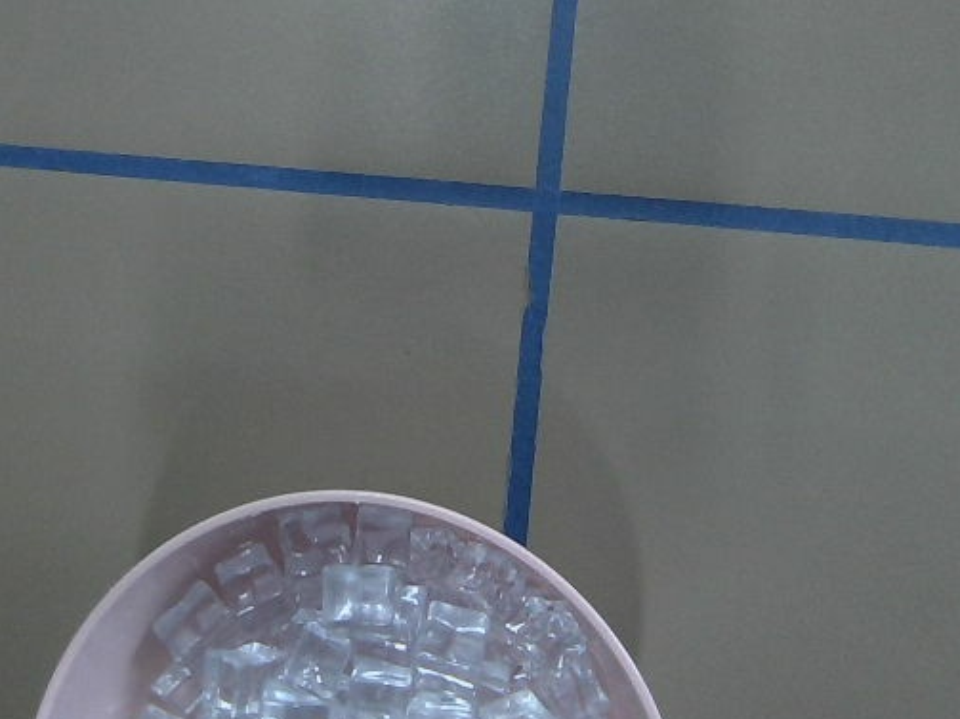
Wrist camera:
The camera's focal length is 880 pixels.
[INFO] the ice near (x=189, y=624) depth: 32 centimeters
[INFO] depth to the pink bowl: 30 centimeters
